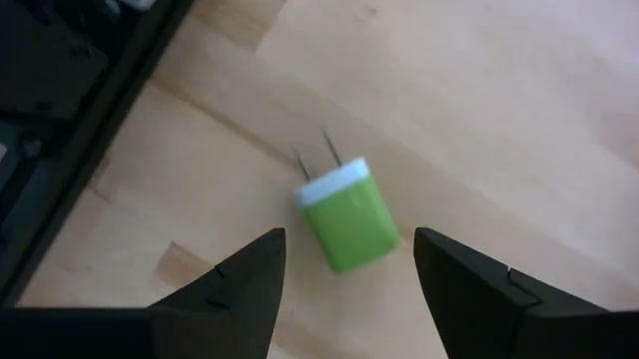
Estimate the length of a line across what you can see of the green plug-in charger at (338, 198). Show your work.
Physical size ~ 2.7 cm
Edges: (303, 215), (376, 182)
Apparent size = sqrt((376 - 303)**2 + (215 - 182)**2) = 80 px
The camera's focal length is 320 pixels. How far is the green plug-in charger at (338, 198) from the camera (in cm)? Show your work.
Depth = focal length * physical size / apparent size = 320 * 2.7 / 80 = 10.8 cm
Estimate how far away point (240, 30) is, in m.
0.14
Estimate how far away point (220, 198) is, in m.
0.14
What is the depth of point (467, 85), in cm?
13.8
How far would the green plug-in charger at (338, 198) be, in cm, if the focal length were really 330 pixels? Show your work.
Depth = focal length * physical size / apparent size = 330 * 2.7 / 80 = 11.1 cm
